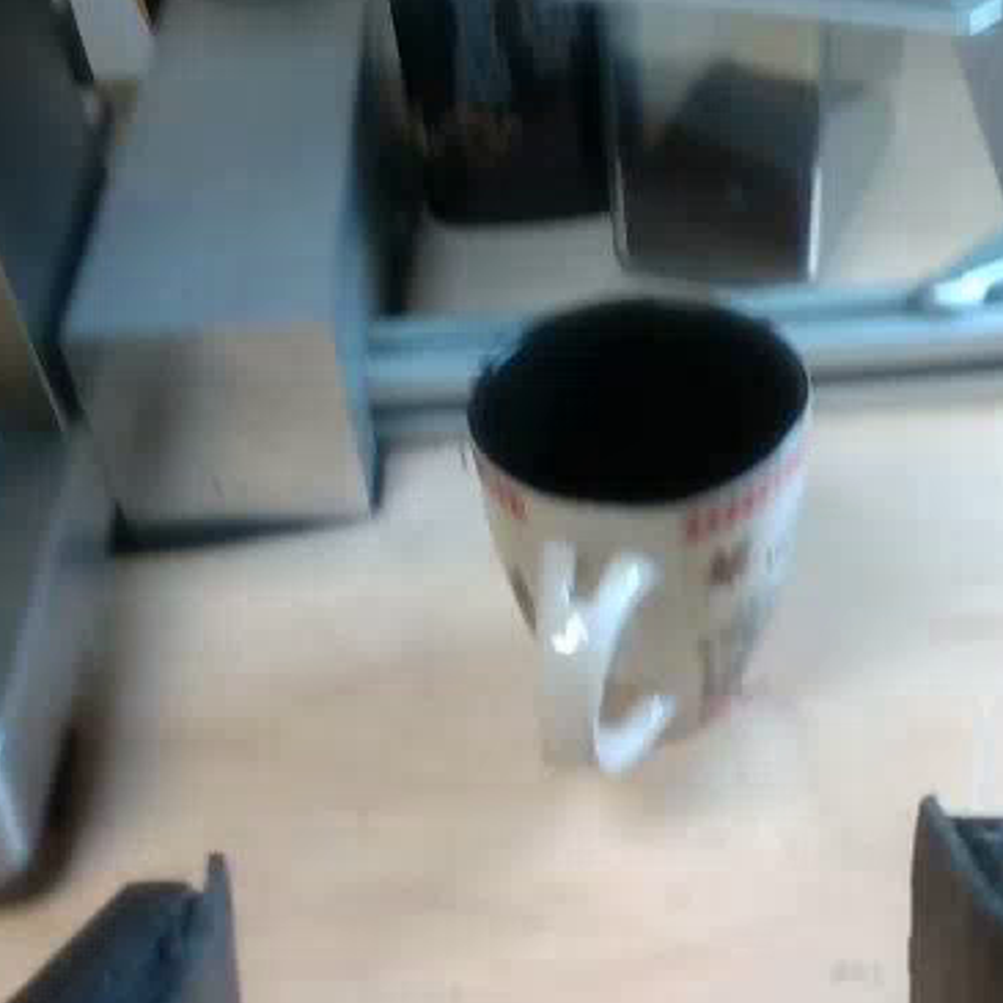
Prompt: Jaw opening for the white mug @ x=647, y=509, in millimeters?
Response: Something like 74 mm.

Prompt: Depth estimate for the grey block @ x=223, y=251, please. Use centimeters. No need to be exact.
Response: 50 cm or so.

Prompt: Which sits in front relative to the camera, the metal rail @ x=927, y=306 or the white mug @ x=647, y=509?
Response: The white mug, I think.

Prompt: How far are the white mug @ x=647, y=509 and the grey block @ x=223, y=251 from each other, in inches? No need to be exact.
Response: Estimated: 8 in.

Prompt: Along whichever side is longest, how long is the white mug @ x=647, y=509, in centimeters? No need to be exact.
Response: 11 cm, roughly.

